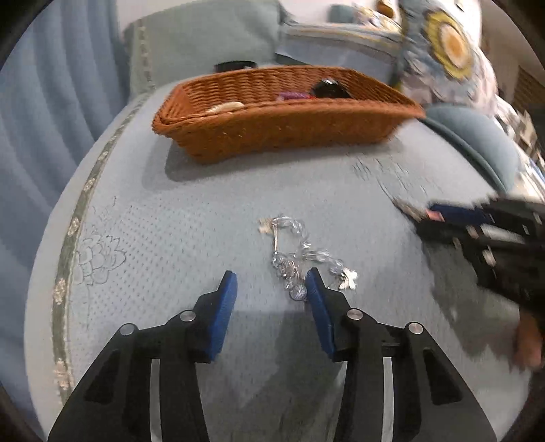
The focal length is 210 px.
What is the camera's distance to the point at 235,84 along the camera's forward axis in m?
0.264

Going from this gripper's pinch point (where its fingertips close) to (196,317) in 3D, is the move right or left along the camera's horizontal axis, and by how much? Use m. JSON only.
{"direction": "left", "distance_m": 0.031}

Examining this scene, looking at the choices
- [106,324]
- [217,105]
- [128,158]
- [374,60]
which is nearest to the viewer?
[106,324]

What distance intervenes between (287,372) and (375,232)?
11.4 cm

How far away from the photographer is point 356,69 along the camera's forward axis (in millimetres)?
438

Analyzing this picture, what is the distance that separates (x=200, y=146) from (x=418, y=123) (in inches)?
16.63

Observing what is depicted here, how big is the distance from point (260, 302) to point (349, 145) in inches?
7.68

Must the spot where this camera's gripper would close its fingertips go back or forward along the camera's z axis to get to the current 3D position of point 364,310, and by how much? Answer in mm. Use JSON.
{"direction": "back", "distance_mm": 20}

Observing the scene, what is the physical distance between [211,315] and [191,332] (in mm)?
13

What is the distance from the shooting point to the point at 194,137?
16.1cm

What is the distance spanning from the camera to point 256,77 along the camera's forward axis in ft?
0.863

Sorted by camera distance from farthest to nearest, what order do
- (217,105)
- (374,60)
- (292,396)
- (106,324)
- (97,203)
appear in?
(374,60) → (217,105) → (97,203) → (106,324) → (292,396)

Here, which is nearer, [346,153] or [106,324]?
[106,324]

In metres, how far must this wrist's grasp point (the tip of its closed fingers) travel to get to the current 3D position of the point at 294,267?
0.016

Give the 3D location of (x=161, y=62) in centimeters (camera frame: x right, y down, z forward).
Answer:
(-52.2, -77.0, 66.4)

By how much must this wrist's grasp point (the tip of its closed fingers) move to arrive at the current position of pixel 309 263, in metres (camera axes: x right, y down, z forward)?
(0.024, -0.010, 0.002)

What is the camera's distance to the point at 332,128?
0.186 metres

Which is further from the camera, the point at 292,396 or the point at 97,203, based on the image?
the point at 97,203

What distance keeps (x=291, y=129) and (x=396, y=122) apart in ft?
0.404

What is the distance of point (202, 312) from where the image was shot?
7.9 centimetres

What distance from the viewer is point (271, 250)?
0.458ft

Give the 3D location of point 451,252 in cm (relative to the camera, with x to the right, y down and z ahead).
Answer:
(15.0, 2.3, 12.6)

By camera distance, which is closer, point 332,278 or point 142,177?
point 332,278

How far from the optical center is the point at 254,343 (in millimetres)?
103

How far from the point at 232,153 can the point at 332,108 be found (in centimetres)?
10.5

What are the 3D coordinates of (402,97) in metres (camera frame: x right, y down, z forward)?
(0.166, -0.164, 0.192)

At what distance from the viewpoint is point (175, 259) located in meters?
0.138
